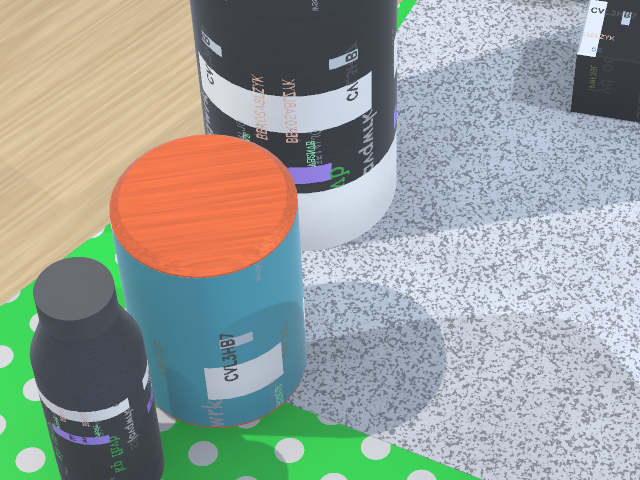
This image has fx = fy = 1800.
is the can near (213, 276) further away than 280 mm from cam
(yes/no) Yes.
For this image, determine the depth of the bottle near (93, 376). [mm] Roughly is fine. 673
Please report the distance between the lens and pixel (180, 117). [mm] Roughly is fine. 2189
Between the bottle near (93, 376) and the can near (213, 276), how far is it, in mm? Roughly is fine. 59
